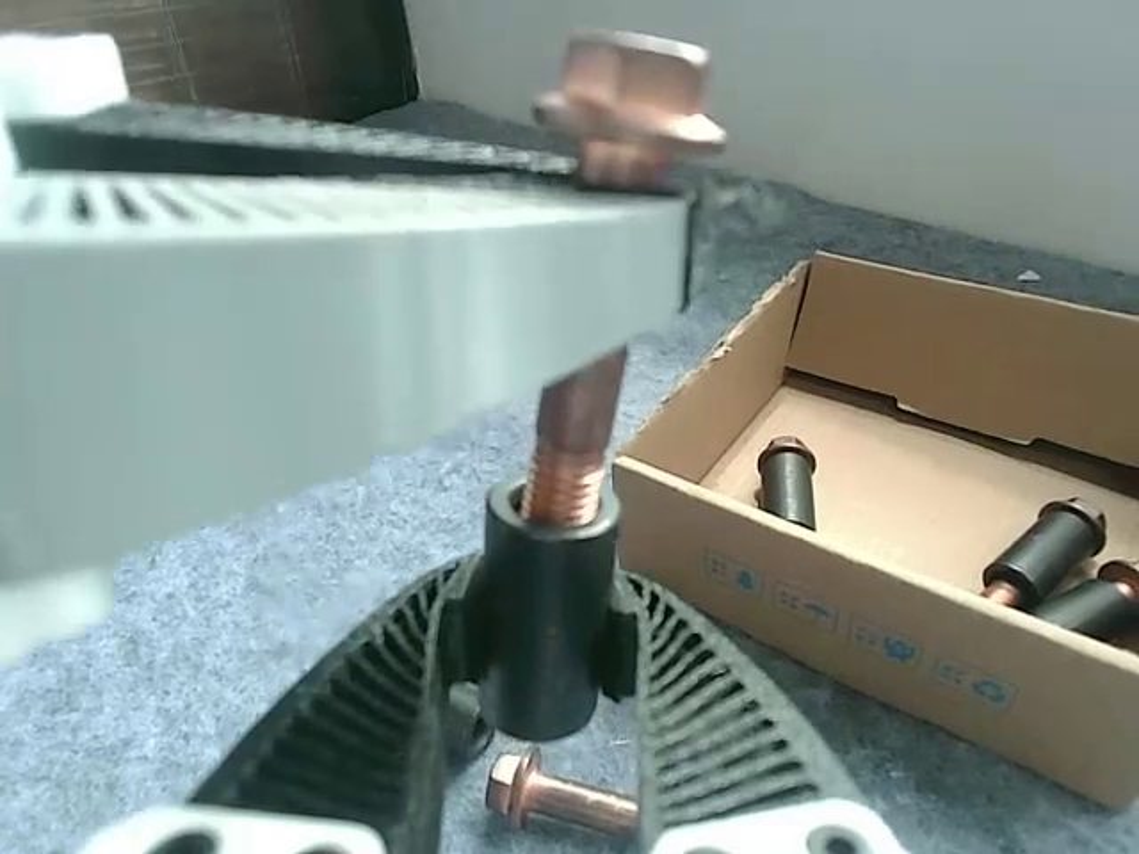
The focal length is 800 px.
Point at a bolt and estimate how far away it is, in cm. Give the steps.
Location: (520, 792)
Opposite edges: (488, 785), (623, 795)
Size in pixels = sqrt((623 - 488)**2 + (795 - 785)**2) = 135 px
Physical size ~ 3.4 cm
Depth = focal length * physical size / size in pixels = 800 * 3.4 / 135 = 20.1 cm
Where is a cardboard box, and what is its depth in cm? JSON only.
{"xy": [954, 404], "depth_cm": 31.3}
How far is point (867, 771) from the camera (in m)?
0.214
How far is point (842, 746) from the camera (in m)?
0.220
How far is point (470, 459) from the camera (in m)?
0.328
